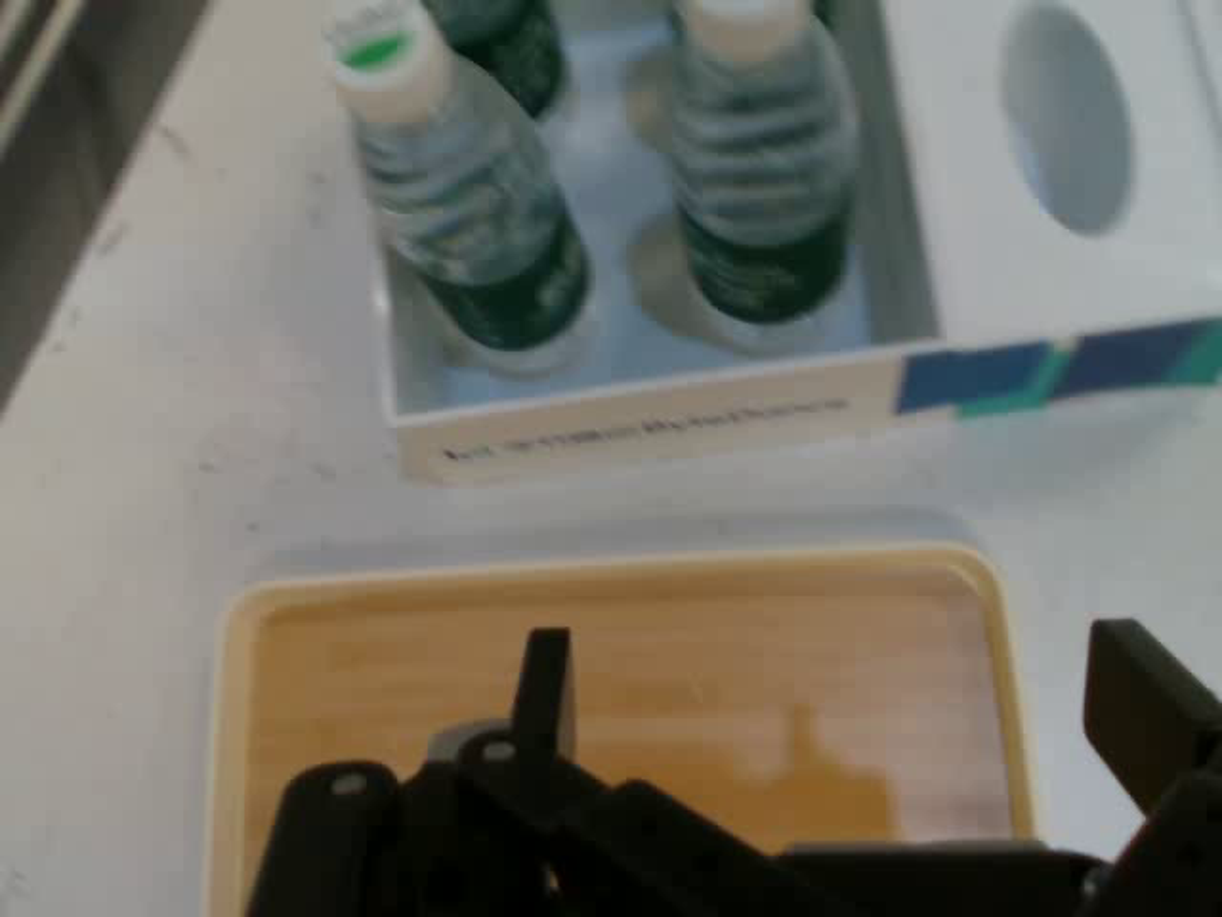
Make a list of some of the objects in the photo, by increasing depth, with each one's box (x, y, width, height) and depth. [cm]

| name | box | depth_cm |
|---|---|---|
| clear plastic water bottle | [670, 0, 189, 353] | 32.8 |
| clear plastic water bottle | [328, 0, 264, 374] | 34.5 |
| white cardboard box | [374, 0, 848, 483] | 38.3 |
| wooden tray | [208, 548, 825, 369] | 42.9 |

